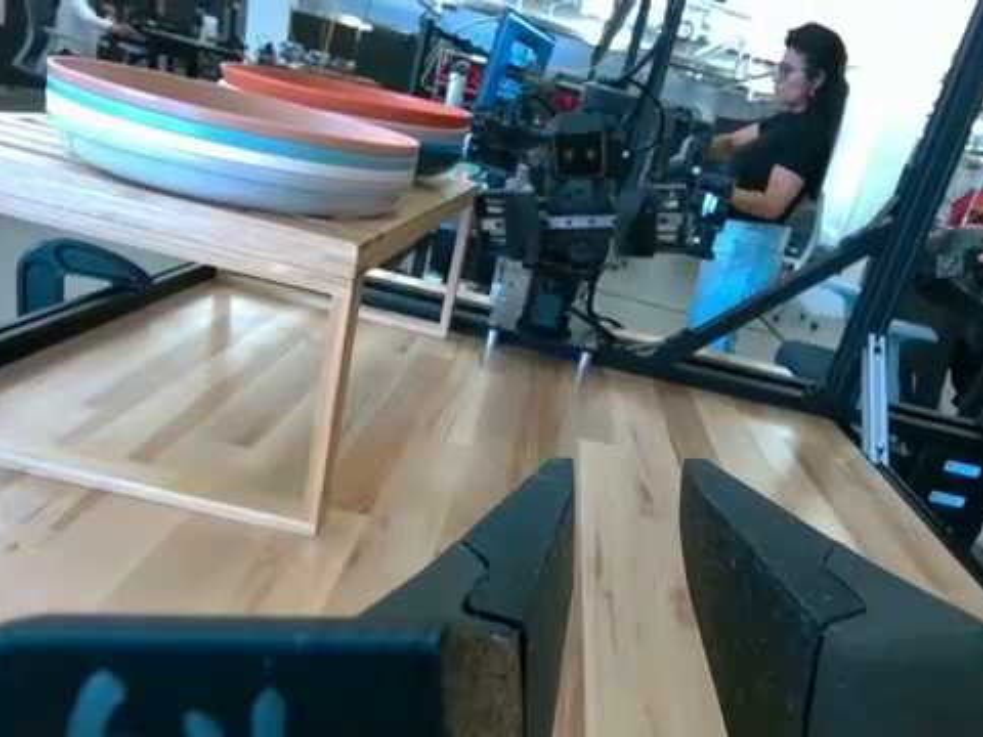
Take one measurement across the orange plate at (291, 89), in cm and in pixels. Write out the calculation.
True span: about 17.9 cm
Edges: (224, 73), (470, 118)
Span in pixels = sqrt((470 - 224)^2 + (118 - 73)^2) = 250 px
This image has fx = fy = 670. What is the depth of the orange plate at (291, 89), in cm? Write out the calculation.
Depth = focal length * true span / span in pixels = 670 * 17.9 / 250 = 48.0 cm
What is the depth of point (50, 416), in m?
0.41
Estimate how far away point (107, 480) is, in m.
0.36
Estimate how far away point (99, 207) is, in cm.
30.8
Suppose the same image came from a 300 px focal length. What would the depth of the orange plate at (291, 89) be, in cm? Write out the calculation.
Depth = focal length * true span / span in pixels = 300 * 17.9 / 250 = 21.5 cm
